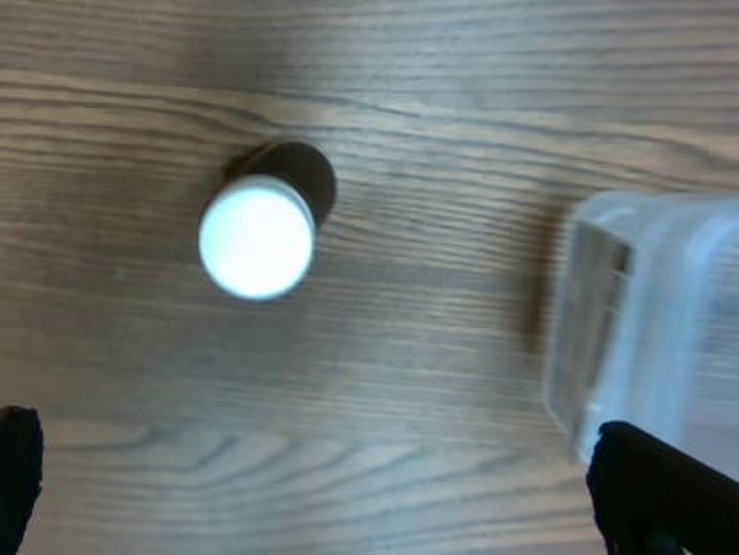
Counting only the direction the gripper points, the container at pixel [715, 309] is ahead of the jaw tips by 15.8 centimeters.
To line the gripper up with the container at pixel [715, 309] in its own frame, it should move 19.0 centimeters to the right and 7.7 centimeters down.
